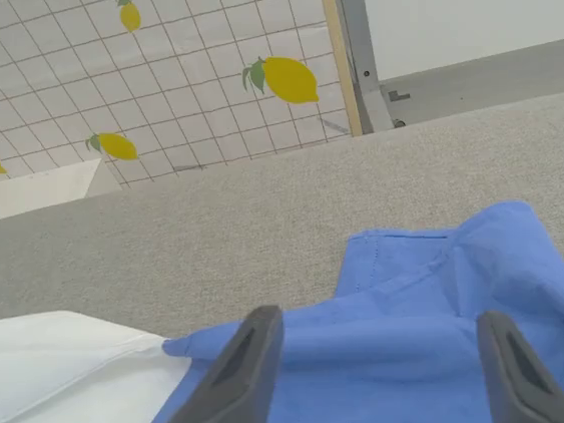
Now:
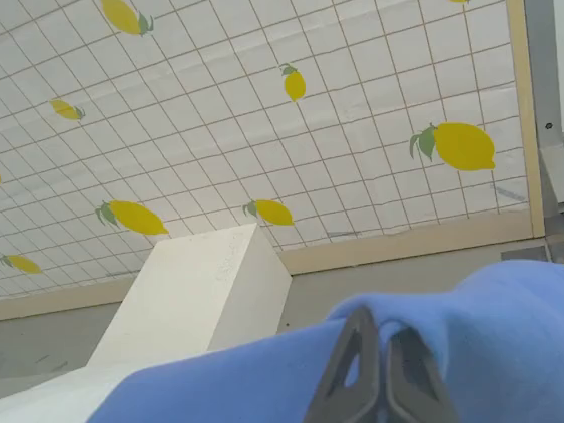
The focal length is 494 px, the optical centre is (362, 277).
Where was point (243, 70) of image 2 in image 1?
[79, 0]
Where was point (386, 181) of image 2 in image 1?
[224, 113]
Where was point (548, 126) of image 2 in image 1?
[366, 74]
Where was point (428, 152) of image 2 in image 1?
[259, 85]
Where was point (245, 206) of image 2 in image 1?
[88, 141]
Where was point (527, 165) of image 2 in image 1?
[345, 99]
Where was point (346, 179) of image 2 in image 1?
[187, 112]
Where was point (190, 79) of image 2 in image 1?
[25, 7]
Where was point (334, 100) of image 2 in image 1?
[168, 32]
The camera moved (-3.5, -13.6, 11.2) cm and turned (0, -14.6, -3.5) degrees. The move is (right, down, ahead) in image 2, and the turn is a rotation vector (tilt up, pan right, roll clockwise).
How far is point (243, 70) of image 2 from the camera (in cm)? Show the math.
Same point in image 1: (79, 0)
Lens distortion: too large to triangulate
Estimated depth: about 63.7 cm
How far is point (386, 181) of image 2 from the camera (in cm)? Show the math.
Same point in image 1: (224, 113)
Lens distortion: small
With the camera's turn undone = (224, 113) rotated by (0, 14.6, 3.5) degrees = (363, 115)
Shift in y = 115 - 181 = -66 px
Pixels from centre = 115 - 277 = -162 px
Depth = (focal length * move down - pixels from centre * move ahead) / shift = (494 * (-13.6) - (-162) * 11.2) / (-66) = (-6718.4 - (-1814.4)) / (-66) = -4904 / (-66) = 74.3 cm
